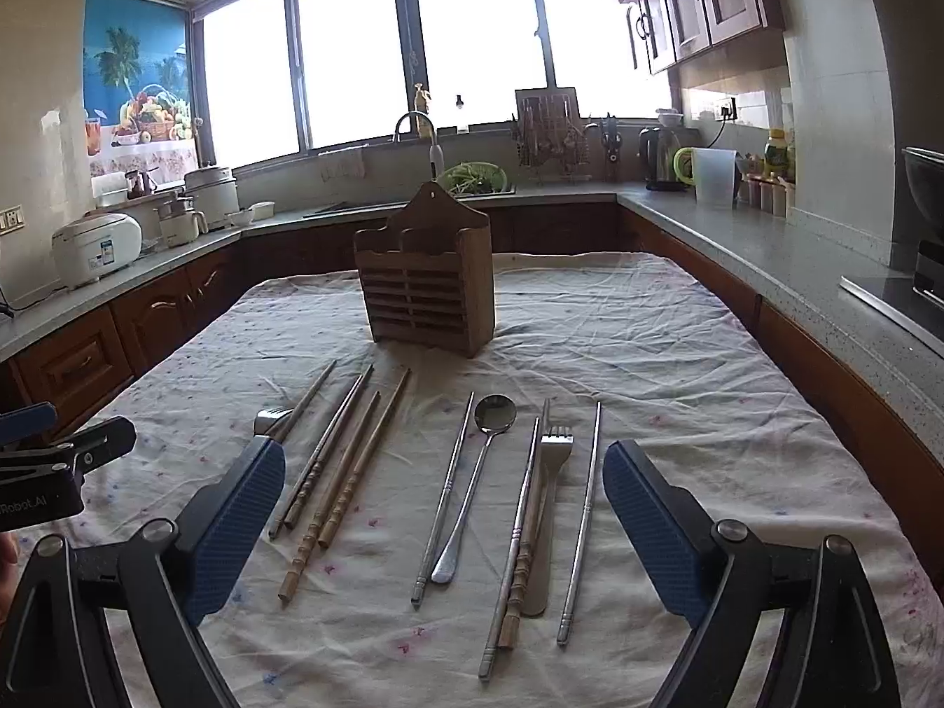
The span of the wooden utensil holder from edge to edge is 16 cm.
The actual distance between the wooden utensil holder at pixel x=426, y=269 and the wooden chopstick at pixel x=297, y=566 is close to 32 cm.
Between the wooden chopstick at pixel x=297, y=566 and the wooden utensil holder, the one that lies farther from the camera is the wooden utensil holder.
